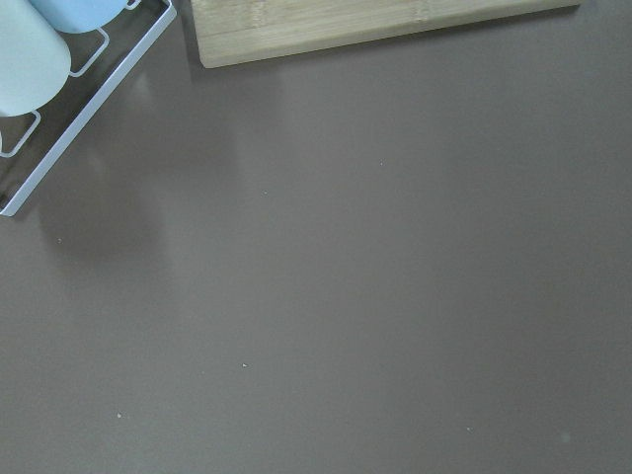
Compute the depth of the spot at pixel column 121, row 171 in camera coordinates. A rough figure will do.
39 cm.
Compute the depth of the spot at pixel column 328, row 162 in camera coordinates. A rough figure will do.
38 cm.
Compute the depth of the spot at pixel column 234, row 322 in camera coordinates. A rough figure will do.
38 cm.
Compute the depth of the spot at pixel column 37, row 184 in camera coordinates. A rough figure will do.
38 cm.
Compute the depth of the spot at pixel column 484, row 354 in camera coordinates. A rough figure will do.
37 cm.
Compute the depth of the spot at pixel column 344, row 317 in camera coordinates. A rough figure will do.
37 cm.
